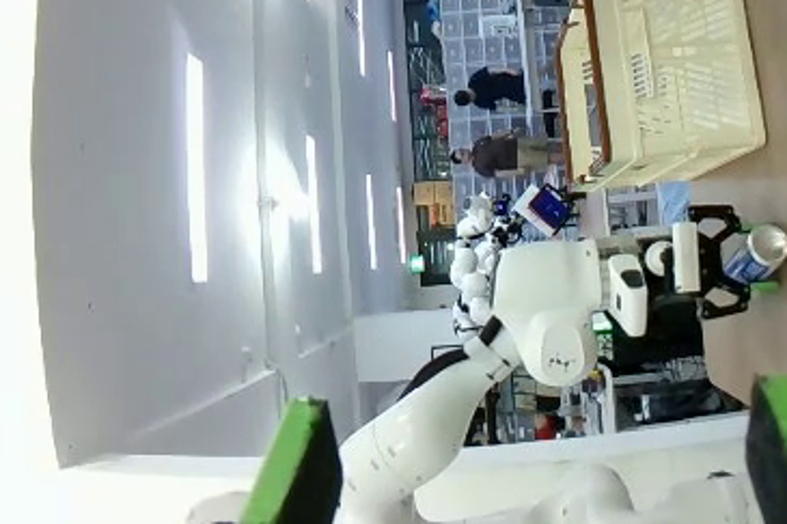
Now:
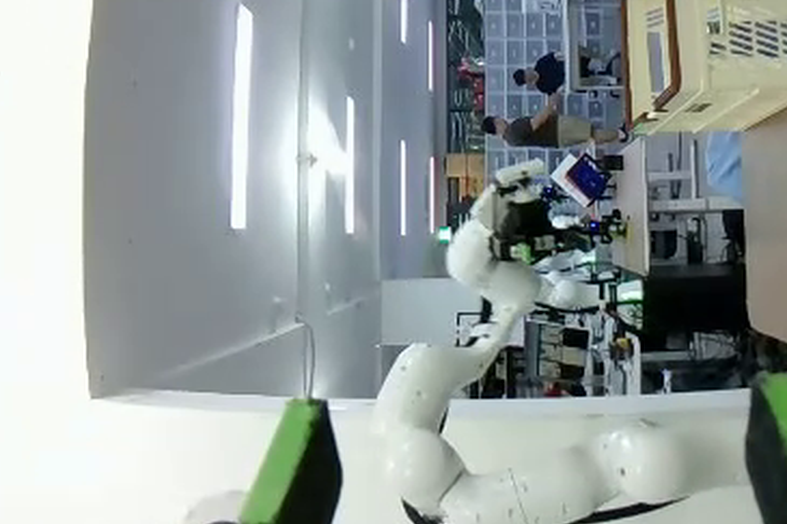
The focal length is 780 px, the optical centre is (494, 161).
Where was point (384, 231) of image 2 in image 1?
[354, 267]
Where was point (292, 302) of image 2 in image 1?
[261, 350]
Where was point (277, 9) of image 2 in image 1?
[228, 54]
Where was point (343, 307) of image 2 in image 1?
[316, 348]
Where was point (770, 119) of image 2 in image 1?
[716, 171]
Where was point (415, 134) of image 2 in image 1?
[379, 167]
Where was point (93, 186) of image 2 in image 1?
[46, 254]
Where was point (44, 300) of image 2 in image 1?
[5, 372]
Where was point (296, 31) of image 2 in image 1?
[249, 74]
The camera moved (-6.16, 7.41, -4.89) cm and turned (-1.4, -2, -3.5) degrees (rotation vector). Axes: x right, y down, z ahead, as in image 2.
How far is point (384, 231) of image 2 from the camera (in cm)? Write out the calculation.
Match in image 1: (354, 267)
Lens distortion: small
With the camera's turn undone = (354, 267) rotated by (1.4, 2, 3.5) degrees = (377, 239)
Parallax in y = 239 - 231 = 8 px, too small to triangulate
Depth by eye ≈ 577.2 cm
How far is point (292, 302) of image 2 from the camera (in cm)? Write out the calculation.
Match in image 1: (261, 350)
Lens distortion: too large to triangulate
Depth by eye ≈ 391.7 cm
